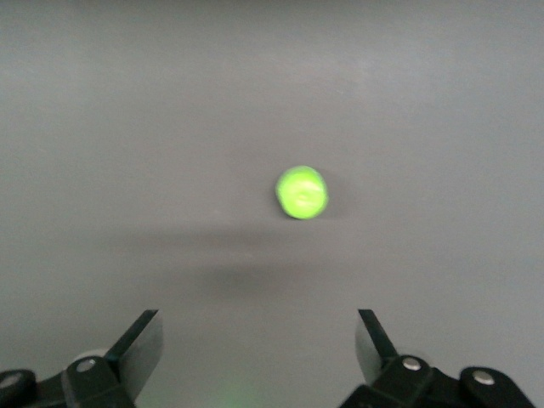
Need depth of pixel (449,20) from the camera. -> approx. 0.460 m
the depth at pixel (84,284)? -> approx. 0.558 m
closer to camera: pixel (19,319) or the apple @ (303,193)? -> the apple @ (303,193)
